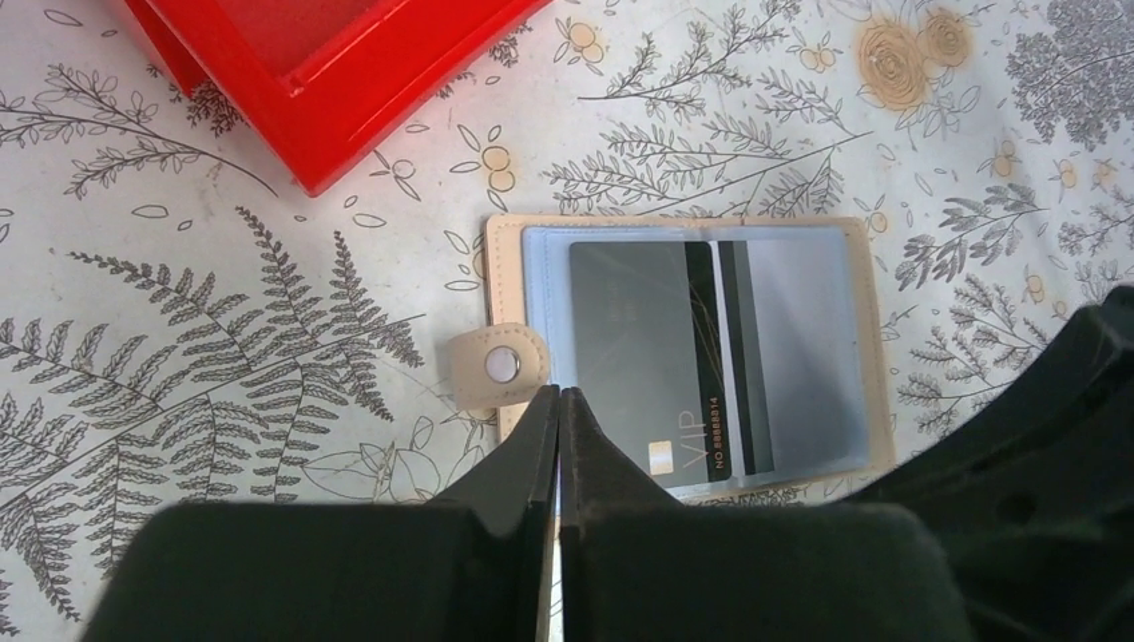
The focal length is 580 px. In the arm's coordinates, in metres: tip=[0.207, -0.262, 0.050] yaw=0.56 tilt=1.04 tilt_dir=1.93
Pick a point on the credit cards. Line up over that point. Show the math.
Credit cards: at (643, 336)
Spot straight below the gripper: (518, 400)
Gap right in the picture ≈ 0.043 m
Gap up in the picture ≈ 0.023 m
Picture right, in the arm's axes = (cos(yaw), sin(yaw)) = (cos(0.56), sin(0.56)) = (0.847, 0.531)
Picture up, in the arm's axes = (-sin(yaw), cos(yaw)) = (-0.531, 0.847)
Move = gap right × picture right + gap up × picture up = 0.043 × (0.847, 0.531) + 0.023 × (-0.531, 0.847) = (0.024, 0.042) m
Target = tip + move = (0.207, -0.262) + (0.024, 0.042) = (0.231, -0.220) m
Length of the move = √(0.024² + 0.042²) = 0.048 m
Lined up already (within 0.02 m)? 0.048 ≥ 0.02, so no
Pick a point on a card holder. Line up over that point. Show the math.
Card holder: at (546, 286)
Spot straight below the gripper: (518, 400)
Gap right in the picture ≈ 0.008 m
Gap up in the picture ≈ 0.039 m
Picture right, in the arm's axes = (cos(yaw), sin(yaw)) = (cos(0.56), sin(0.56)) = (0.847, 0.531)
Picture up, in the arm's axes = (-sin(yaw), cos(yaw)) = (-0.531, 0.847)
Move = gap right × picture right + gap up × picture up = 0.008 × (0.847, 0.531) + 0.039 × (-0.531, 0.847) = (-0.014, 0.037) m
Target = tip + move = (0.207, -0.262) + (-0.014, 0.037) = (0.193, -0.225) m
Length of the move = √((-0.014)² + 0.037²) = 0.040 m
Lined up already (within 0.02 m)? 0.040 ≥ 0.02, so no
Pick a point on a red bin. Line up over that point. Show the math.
Red bin: at (321, 80)
Spot straight below the gripper: (518, 400)
Gap right in the picture ≈ -0.062 m
Gap up in the picture ≈ 0.078 m
Picture right, in the arm's axes = (cos(yaw), sin(yaw)) = (cos(0.56), sin(0.56)) = (0.847, 0.531)
Picture up, in the arm's axes = (-sin(yaw), cos(yaw)) = (-0.531, 0.847)
Move = gap right × picture right + gap up × picture up = -0.062 × (0.847, 0.531) + 0.078 × (-0.531, 0.847) = (-0.094, 0.033) m
Target = tip + move = (0.207, -0.262) + (-0.094, 0.033) = (0.113, -0.229) m
Length of the move = √((-0.094)² + 0.033²) = 0.100 m
Lined up already (within 0.02 m)? 0.100 ≥ 0.02, so no
